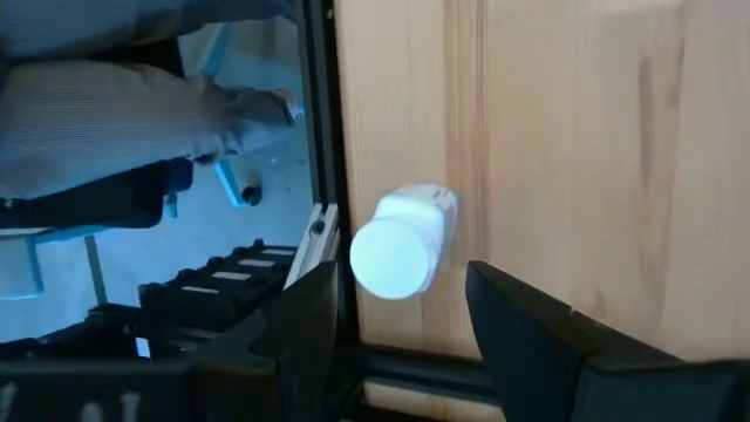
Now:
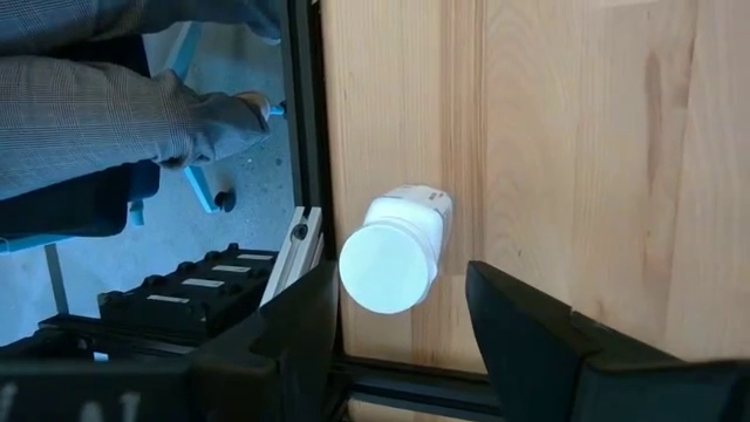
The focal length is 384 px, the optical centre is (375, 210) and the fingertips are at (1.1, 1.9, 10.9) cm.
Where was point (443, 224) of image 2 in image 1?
[446, 219]
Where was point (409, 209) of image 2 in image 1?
[413, 205]
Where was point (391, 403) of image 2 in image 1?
[405, 386]
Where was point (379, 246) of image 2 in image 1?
[385, 240]
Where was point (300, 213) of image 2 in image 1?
[318, 210]
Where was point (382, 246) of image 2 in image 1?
[388, 240]
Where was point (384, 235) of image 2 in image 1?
[390, 229]
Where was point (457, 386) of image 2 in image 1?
[466, 371]
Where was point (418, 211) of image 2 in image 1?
[422, 208]
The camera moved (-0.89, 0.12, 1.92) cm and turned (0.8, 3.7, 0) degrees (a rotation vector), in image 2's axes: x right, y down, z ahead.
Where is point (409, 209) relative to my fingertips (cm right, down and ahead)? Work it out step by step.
Same point in image 1: (413, 205)
Lens distortion: small
Corrected for the turn = (413, 205) rotated by (-0.8, -3.7, 0) degrees = (388, 210)
Shift in x = 388 − 409 = -21 px
Pixels from centre = 388 − 375 = 13 px
Depth = (focal length × move right − pixels from centre × move ahead) / shift = (384 × (-0.89) − 13 × 1.92) / (-21) = (-341.76 − 24.96) / (-21) = -366.72 / (-21) = 17.5 cm
Right of the camera = (x − centre x) × depth / focal length = (409 − 375) × 17.5 / 384 = 1.5 cm
Down from the camera = (y − centre y) × depth / focal length = (209 − 210) × 17.5 / 384 = 0.0 cm
From the fingertips = (right, down, depth) − fingertips = (1.5, 0.0, 17.5) − (1.1, 1.9, 10.9) = (0.4, -1.9, 6.6) cm
If I closed now, would that point be between the fingertips? no
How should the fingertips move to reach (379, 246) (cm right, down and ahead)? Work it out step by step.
Same point in image 1: (385, 240)
Lens distortion: small
Corrected for the turn = (385, 240) rotated by (-0.8, -3.7, 0) degrees = (360, 245)
Shift in x = 360 − 379 = -19 px
Pixels from centre = 360 − 375 = -15 px
Depth = (focal length × move right − pixels from centre × move ahead) / shift = (384 × (-0.89) − (-15) × 1.92) / (-19) = (-341.76 − (-28.8)) / (-19) = -312.96 / (-19) = 16.5 cm
Right of the camera = (x − centre x) × depth / focal length = (379 − 375) × 16.5 / 384 = 0.2 cm
Down from the camera = (y − centre y) × depth / focal length = (246 − 210) × 16.5 / 384 = 1.5 cm
From the fingertips = (right, down, depth) − fingertips = (0.2, 1.5, 16.5) − (1.1, 1.9, 10.9) = (-0.9, -0.4, 5.6) cm
If I closed now, would that point be between the fingertips? no
